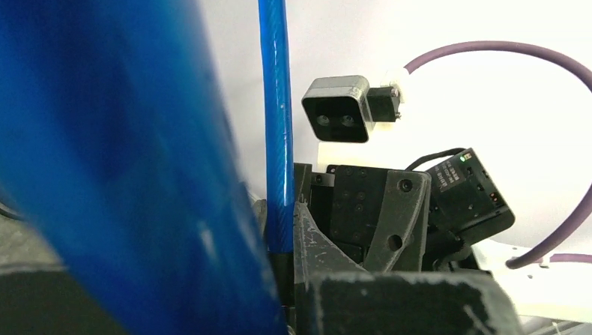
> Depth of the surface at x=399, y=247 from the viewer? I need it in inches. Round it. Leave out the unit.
7
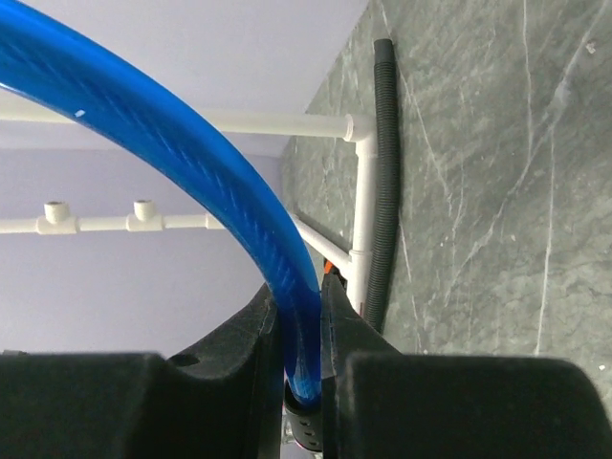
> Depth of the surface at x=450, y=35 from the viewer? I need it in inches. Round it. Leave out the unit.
15
